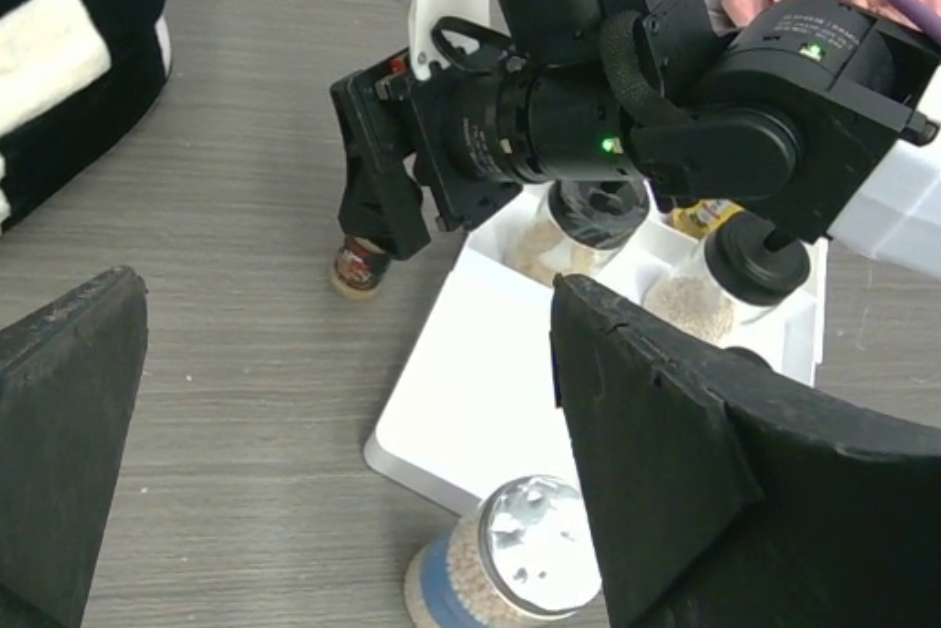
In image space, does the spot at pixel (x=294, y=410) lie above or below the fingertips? below
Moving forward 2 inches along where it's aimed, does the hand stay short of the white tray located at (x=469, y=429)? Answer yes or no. yes
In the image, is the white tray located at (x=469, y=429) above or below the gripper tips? below
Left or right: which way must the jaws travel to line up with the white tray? right
